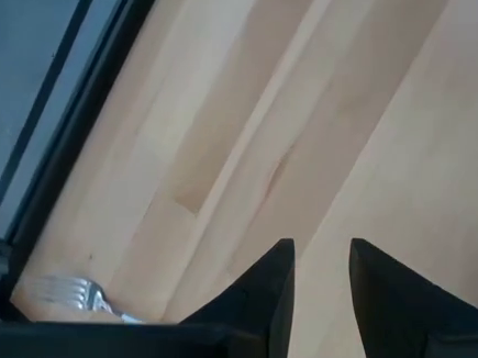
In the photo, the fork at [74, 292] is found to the left of the gripper.
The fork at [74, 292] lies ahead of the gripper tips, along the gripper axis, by 18.3 centimetres.
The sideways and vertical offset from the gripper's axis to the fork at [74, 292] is 21.1 centimetres to the left and 15.2 centimetres down.
